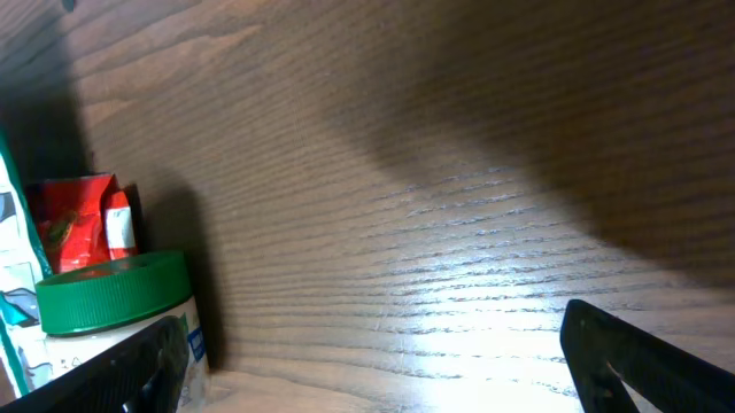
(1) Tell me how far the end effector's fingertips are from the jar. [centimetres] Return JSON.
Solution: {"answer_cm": 14}
